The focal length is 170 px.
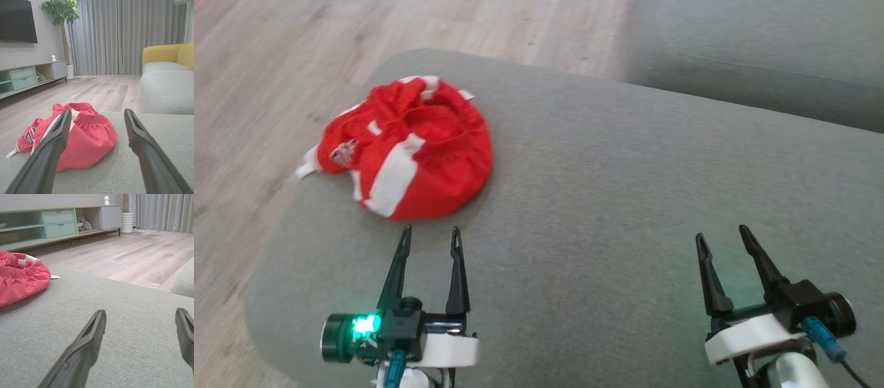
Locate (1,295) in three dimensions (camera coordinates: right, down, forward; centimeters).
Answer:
(-16.4, 0.9, 34.5)

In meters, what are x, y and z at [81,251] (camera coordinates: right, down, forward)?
(-0.182, -0.486, 2.268)

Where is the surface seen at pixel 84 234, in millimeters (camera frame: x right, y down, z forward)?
(-163, -770, 2502)

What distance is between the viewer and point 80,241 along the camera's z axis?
2.821 metres

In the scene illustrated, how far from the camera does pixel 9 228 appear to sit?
6.353ft

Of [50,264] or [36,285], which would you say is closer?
[36,285]

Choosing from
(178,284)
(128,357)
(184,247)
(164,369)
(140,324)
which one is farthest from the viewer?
(184,247)

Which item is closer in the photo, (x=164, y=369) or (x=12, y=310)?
(x=164, y=369)

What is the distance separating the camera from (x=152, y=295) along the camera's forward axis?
0.369 metres

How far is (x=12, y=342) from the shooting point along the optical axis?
0.275 meters

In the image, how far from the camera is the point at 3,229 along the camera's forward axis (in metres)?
1.919

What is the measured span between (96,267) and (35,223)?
997 mm

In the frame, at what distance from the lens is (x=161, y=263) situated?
1.671 meters

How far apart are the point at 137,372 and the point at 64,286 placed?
31.0 centimetres

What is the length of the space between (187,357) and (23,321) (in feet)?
0.978

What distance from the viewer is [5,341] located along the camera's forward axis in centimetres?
28.1

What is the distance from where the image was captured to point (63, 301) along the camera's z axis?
369 mm

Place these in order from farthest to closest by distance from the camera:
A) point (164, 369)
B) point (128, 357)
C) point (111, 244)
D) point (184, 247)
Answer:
1. point (111, 244)
2. point (184, 247)
3. point (128, 357)
4. point (164, 369)

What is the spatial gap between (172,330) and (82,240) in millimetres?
2828

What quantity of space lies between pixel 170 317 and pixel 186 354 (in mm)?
218

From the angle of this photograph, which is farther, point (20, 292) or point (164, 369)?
point (20, 292)

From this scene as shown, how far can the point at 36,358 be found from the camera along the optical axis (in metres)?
0.239

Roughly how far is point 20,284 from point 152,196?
3.831 metres
